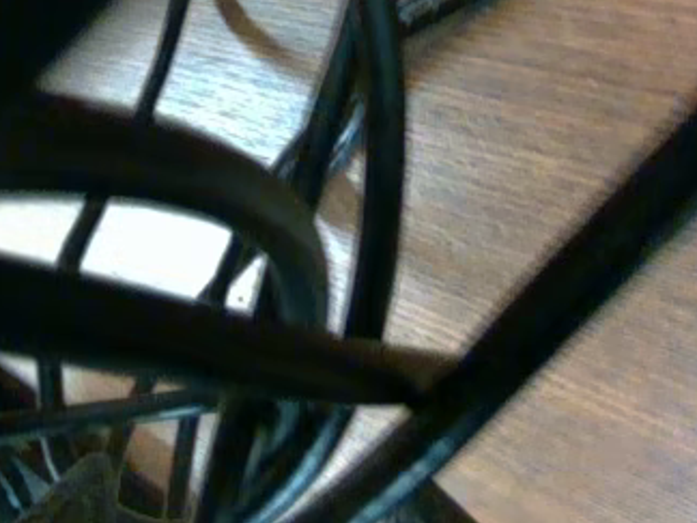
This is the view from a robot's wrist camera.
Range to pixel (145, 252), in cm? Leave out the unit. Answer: 26.1
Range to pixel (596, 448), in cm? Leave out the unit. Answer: 18.5
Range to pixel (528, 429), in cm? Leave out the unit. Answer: 19.4
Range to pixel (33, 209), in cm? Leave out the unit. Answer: 29.6
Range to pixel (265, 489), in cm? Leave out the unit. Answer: 10.3
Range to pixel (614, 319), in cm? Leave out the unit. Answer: 16.9
